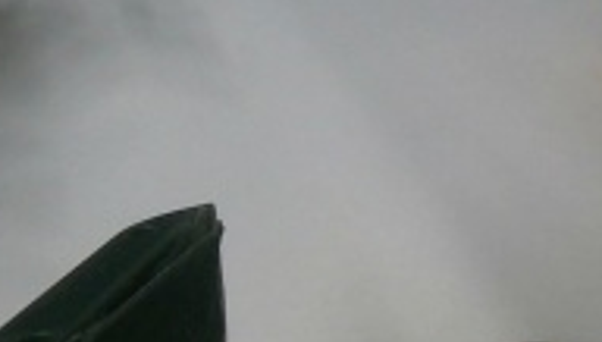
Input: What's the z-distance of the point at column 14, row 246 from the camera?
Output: The point at column 14, row 246 sits about 25.2cm away.
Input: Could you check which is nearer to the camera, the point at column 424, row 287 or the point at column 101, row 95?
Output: The point at column 424, row 287 is nearer.
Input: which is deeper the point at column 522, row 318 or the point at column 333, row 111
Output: The point at column 333, row 111 is deeper.
